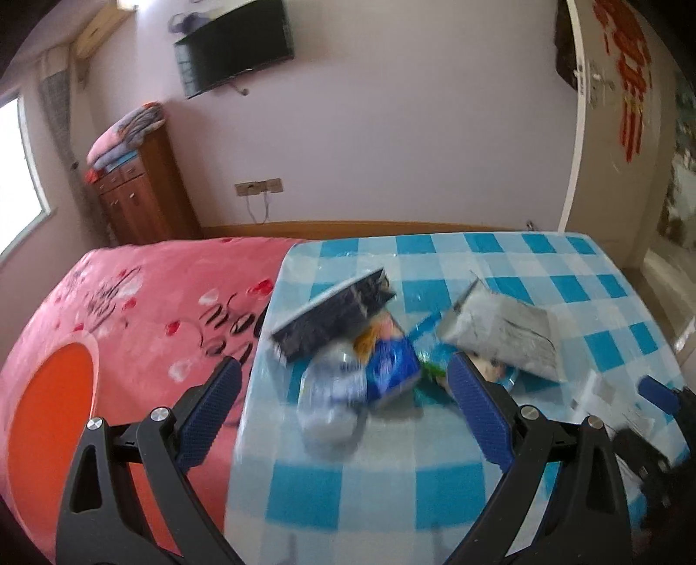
<question>Moving sideways, through which edge could the pink bed cover at (152, 304) leave the frame after the shorter trip: left or right?</question>
<answer>Left</answer>
<question>Suppose the blue packet at (392, 370) and the grey pouch switched positions. On which side of the blue packet at (392, 370) would the grey pouch then be, left or right?</question>
<answer>Left</answer>
<question>From the camera's view, would pushing the grey pouch on its right side make it slide toward the blue packet at (392, 370)?</question>
<answer>Yes</answer>
